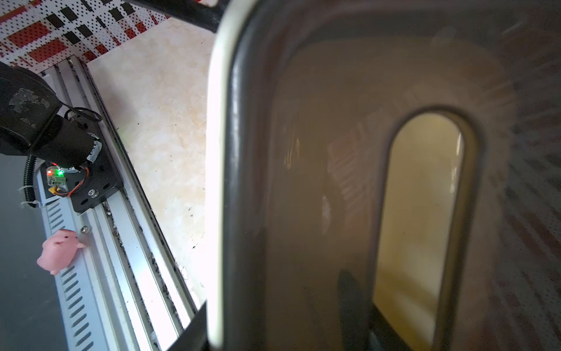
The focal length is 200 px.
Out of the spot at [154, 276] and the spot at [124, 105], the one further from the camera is the spot at [124, 105].
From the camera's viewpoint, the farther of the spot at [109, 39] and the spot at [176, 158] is the spot at [109, 39].
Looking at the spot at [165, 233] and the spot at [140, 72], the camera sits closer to the spot at [165, 233].
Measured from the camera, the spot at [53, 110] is 28.1 cm away.
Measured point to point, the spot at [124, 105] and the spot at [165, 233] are 27.3 cm apart.
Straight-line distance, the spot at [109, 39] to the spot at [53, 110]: 33.1 cm.
